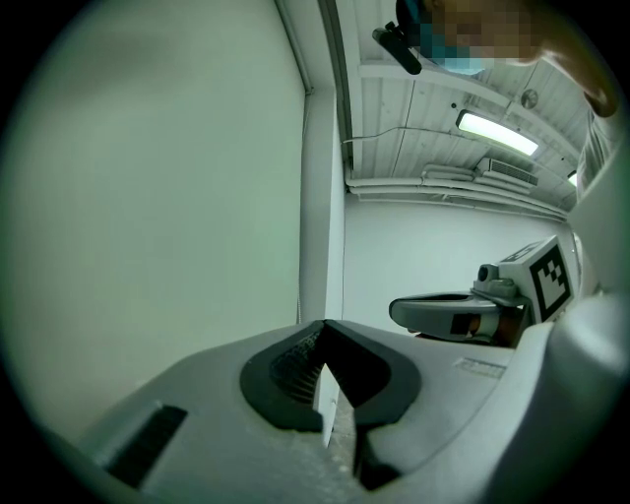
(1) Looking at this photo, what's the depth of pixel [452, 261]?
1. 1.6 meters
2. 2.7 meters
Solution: 1. 1.6 meters
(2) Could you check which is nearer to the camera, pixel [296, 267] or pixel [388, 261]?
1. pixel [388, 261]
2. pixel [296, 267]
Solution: 2. pixel [296, 267]
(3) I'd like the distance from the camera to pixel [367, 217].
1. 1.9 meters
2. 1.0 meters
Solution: 1. 1.9 meters
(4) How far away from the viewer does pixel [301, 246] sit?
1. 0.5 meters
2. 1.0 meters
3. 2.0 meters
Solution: 1. 0.5 meters
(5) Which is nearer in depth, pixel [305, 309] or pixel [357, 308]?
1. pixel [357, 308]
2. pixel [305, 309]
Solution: 2. pixel [305, 309]
